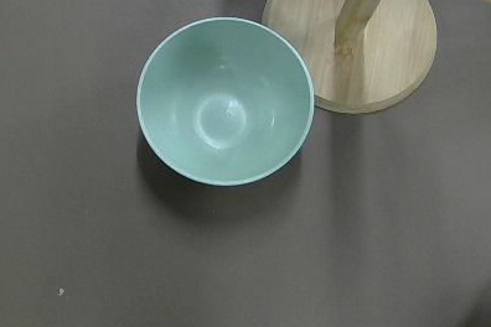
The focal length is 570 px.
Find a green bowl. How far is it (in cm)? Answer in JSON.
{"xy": [226, 88], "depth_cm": 48.4}
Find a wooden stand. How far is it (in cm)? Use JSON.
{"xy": [358, 20], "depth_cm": 45.5}
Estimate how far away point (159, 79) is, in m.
0.457
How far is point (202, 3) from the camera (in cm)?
52.5
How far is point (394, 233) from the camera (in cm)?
45.2
